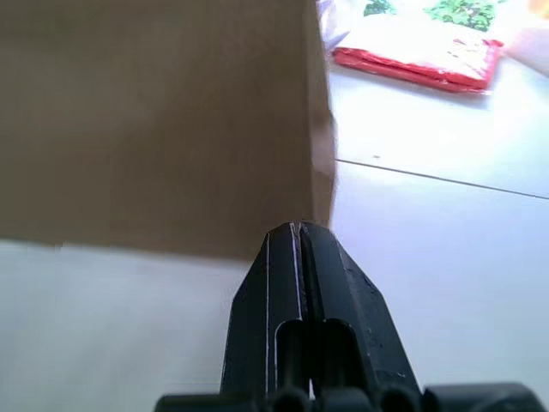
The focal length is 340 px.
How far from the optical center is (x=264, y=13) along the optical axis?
0.094m

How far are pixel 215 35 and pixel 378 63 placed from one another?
1.154ft

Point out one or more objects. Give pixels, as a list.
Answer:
- bag [155,120]

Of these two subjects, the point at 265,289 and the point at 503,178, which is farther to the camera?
the point at 503,178

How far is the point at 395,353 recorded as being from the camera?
60mm

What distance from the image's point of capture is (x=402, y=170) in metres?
0.276

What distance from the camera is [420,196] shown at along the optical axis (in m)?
0.254

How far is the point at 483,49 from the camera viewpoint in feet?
1.440

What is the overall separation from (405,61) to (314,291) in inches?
15.92

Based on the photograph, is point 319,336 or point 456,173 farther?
point 456,173

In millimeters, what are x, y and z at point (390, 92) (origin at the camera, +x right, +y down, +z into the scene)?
(134, -127, 375)

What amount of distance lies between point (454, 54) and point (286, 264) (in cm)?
46.0

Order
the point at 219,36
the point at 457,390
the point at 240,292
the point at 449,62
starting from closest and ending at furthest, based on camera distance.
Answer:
the point at 457,390 → the point at 240,292 → the point at 219,36 → the point at 449,62

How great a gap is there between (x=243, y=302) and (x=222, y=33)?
7.6 cm

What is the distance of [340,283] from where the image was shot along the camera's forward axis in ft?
0.224

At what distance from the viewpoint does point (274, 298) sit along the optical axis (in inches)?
2.61

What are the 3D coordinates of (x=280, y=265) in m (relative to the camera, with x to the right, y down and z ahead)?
(0.002, 0.013, 0.074)

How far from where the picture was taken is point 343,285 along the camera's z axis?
6.8 cm
